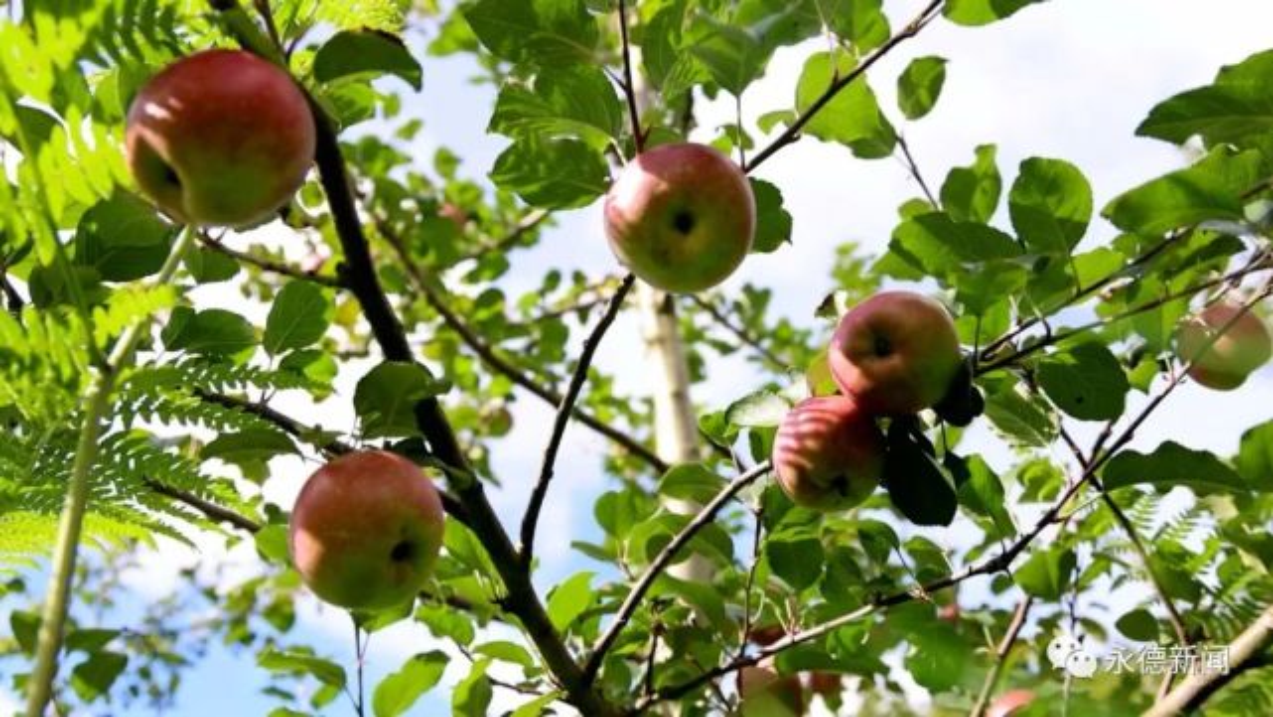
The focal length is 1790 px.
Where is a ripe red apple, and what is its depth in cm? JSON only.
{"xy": [219, 138], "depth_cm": 65.7}
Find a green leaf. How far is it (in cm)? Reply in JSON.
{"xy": [1188, 195], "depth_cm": 76.3}
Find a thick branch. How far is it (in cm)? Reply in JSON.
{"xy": [565, 418], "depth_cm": 83.3}
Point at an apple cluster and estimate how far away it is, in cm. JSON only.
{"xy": [872, 388], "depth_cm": 77.6}
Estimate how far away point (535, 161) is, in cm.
81.0
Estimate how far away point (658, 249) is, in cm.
78.0
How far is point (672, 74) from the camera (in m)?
0.81
